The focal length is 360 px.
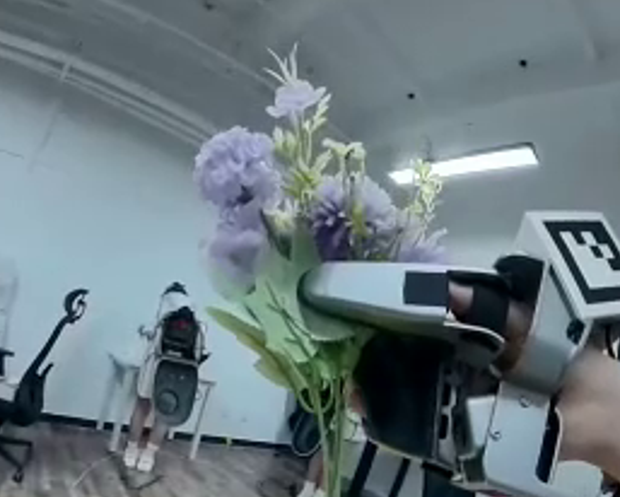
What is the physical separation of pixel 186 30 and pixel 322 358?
442.8 centimetres

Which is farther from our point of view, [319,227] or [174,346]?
[174,346]

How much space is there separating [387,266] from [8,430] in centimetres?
336.0

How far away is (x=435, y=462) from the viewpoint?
195 millimetres

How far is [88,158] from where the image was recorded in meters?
3.235

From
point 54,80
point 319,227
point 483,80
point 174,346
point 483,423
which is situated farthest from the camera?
point 483,80

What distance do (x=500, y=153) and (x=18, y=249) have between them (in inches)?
164.08

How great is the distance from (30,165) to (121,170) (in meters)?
0.901

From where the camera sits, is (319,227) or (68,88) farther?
(68,88)

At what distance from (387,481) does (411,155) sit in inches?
155.13

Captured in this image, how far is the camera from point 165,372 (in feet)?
7.685

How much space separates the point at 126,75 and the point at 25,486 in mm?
3774

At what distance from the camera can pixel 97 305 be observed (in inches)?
122.14

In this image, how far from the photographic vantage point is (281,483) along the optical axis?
312.8cm

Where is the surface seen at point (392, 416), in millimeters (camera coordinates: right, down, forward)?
(53, 97, 208)

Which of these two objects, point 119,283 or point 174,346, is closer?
point 174,346

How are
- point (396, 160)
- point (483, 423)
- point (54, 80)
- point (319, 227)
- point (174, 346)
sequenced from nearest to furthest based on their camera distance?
point (483, 423), point (319, 227), point (174, 346), point (54, 80), point (396, 160)

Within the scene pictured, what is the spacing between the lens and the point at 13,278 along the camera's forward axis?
96.63 inches

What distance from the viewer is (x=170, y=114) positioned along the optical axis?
331.8cm

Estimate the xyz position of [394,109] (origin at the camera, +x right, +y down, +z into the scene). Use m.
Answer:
(1.006, -1.634, 4.549)

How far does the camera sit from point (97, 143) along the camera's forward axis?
10.911ft

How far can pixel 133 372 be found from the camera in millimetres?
2749

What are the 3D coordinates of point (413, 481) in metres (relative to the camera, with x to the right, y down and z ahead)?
(1.268, 2.407, 3.495)
